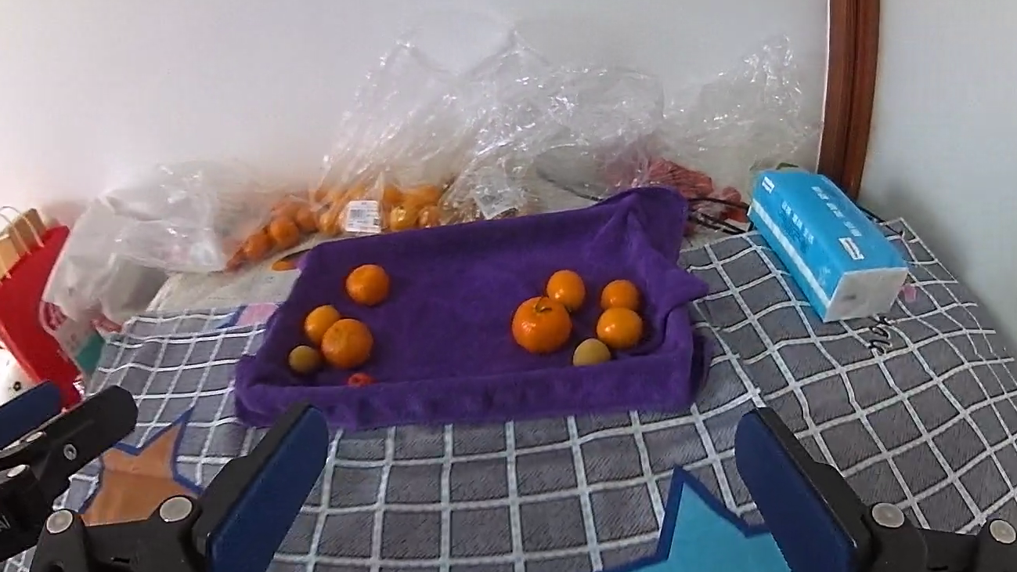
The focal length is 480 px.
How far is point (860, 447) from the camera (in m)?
0.249
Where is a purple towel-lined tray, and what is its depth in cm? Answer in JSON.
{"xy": [446, 360], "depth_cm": 37.1}
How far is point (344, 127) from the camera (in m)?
0.509
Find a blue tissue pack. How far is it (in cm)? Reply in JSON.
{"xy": [838, 255], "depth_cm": 32.4}
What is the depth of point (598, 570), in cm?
22.5
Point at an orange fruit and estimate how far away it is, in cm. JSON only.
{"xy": [542, 322], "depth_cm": 35.0}
